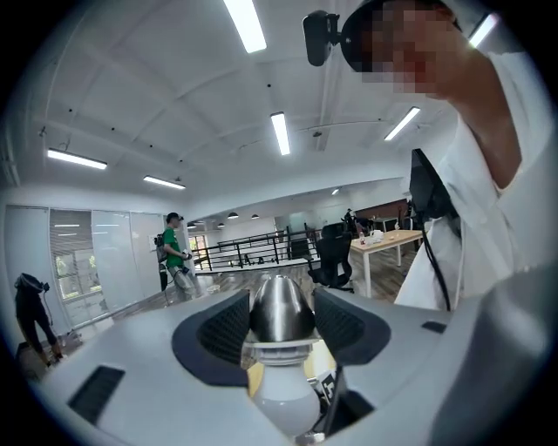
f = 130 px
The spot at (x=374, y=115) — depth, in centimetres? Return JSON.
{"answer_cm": 232}
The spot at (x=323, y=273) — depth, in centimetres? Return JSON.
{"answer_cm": 162}
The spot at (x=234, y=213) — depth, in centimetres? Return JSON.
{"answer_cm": 511}
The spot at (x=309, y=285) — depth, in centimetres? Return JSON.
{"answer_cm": 247}
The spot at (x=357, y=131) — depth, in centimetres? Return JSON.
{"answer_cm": 297}
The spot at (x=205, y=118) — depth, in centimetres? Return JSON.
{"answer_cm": 217}
